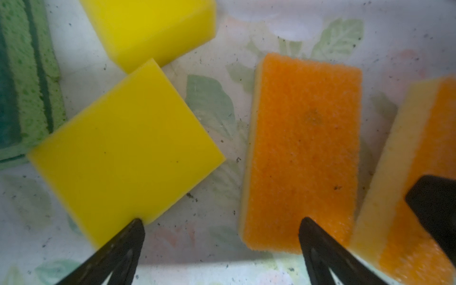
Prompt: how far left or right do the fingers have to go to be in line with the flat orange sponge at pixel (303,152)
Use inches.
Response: right 2.1

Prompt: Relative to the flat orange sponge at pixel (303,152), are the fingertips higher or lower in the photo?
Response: lower

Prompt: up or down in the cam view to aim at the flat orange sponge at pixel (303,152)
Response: up

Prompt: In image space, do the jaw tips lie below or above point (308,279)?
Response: above

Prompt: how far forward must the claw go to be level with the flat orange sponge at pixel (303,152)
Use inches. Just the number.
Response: 1.0

